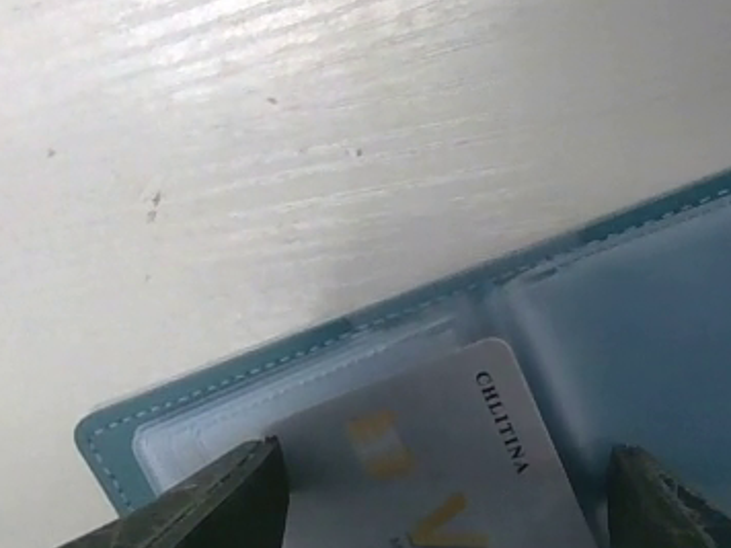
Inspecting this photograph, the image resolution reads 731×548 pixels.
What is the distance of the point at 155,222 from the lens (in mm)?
158

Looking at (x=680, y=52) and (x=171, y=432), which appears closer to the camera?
(x=680, y=52)

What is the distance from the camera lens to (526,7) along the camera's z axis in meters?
0.14

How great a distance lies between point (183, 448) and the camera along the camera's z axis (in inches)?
6.11

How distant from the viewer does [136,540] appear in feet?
0.32

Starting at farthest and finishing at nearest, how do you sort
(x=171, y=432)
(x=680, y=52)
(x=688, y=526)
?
(x=171, y=432)
(x=680, y=52)
(x=688, y=526)

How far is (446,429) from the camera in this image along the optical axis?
0.468 feet

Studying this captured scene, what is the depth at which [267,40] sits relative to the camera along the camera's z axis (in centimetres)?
14.6

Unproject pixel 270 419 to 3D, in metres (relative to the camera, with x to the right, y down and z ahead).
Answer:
(-0.015, 0.024, 0.149)

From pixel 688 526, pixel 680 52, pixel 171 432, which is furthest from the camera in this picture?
pixel 171 432

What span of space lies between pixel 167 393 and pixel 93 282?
2.3 cm

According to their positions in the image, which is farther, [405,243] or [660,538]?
[405,243]

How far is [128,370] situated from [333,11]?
7.4cm

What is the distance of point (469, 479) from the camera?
0.471 ft

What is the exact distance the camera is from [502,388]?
13.9cm

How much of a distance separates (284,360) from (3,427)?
6.0cm

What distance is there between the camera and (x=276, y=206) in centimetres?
15.2

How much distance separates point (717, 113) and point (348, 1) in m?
0.06

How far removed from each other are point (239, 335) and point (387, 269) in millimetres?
30

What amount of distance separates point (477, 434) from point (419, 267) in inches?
1.15

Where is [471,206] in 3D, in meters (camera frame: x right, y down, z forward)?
(0.017, -0.011, 0.145)

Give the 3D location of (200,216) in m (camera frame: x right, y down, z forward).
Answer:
(-0.027, -0.009, 0.156)
